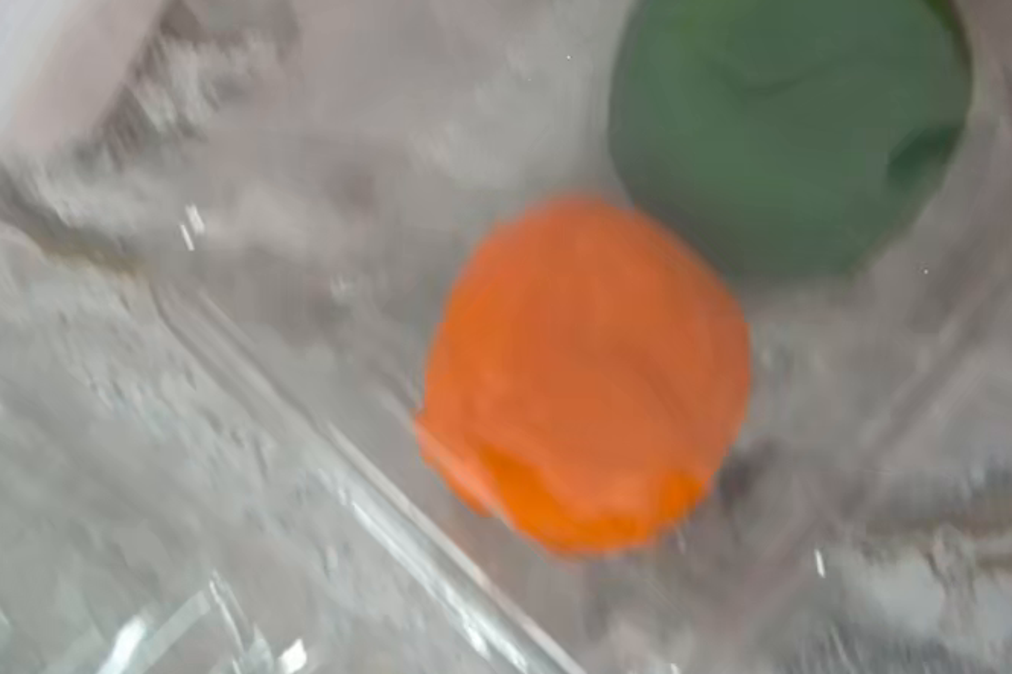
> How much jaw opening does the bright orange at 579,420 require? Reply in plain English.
The width of the bright orange at 579,420 is 5.9 cm.
